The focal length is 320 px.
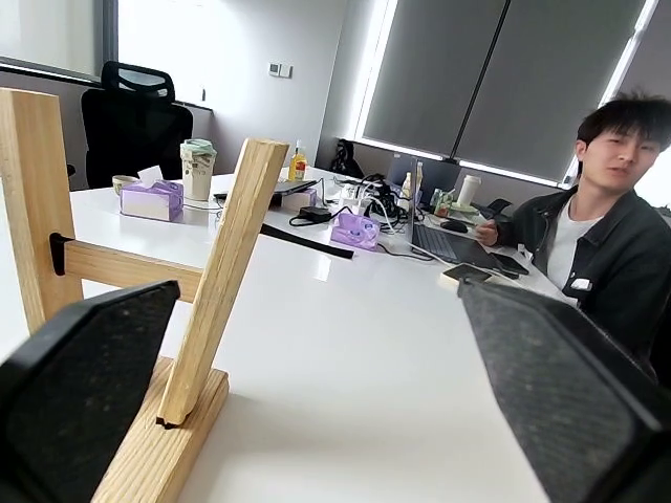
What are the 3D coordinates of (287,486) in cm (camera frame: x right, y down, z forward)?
(-3.0, 15.6, 23.0)

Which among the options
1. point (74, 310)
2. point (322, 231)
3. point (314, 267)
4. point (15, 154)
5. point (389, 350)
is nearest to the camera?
point (74, 310)

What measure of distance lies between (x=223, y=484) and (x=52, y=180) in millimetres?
232

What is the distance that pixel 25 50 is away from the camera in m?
1.14

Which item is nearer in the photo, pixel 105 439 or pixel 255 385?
pixel 105 439

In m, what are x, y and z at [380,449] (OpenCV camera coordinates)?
(0.043, 0.153, 0.272)

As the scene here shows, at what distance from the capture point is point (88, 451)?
0.06 metres

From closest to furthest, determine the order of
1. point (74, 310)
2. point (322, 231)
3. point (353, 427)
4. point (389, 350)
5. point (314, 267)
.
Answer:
1. point (74, 310)
2. point (353, 427)
3. point (389, 350)
4. point (314, 267)
5. point (322, 231)

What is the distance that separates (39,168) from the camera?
0.19 m

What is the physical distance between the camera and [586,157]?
0.80 metres

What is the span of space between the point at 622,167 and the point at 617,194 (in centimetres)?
7.3

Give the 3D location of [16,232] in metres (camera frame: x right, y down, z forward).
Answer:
(-0.194, -0.024, 0.195)

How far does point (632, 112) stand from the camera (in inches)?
27.92

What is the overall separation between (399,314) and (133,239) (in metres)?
0.46

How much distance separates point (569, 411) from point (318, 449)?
24.5cm

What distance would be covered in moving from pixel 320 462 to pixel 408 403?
4.52 inches

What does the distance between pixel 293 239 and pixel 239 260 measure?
49.4cm

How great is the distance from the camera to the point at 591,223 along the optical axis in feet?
2.64

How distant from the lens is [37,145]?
0.19 m

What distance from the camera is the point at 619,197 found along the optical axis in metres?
0.78

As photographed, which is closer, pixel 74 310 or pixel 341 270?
pixel 74 310

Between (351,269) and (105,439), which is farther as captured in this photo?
(351,269)

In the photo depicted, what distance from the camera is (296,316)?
42.4cm
